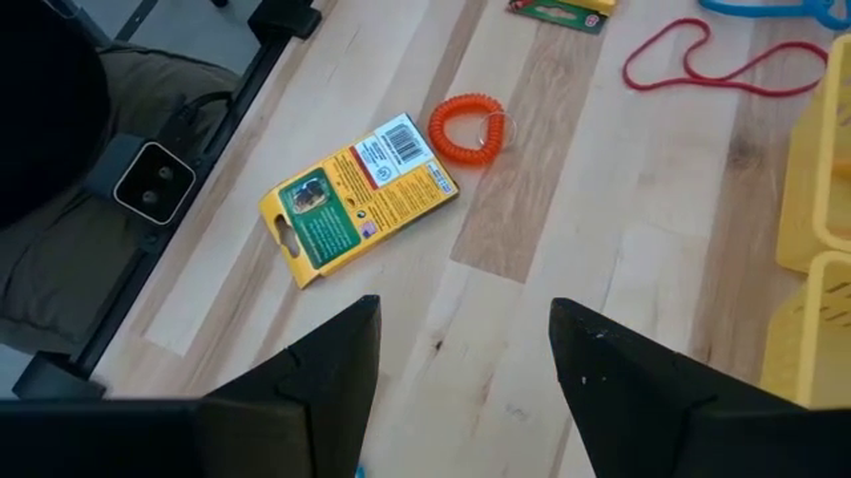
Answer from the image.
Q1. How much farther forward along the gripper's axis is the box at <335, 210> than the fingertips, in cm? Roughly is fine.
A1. 16 cm

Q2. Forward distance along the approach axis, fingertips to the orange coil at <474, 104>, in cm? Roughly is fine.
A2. 20 cm

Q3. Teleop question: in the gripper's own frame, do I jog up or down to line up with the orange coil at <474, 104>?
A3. up

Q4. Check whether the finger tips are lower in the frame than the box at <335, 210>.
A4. yes

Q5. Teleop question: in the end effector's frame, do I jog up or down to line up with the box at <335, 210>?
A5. down

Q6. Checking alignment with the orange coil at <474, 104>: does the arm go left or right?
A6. right

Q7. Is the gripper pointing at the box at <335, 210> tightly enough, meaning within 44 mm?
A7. no

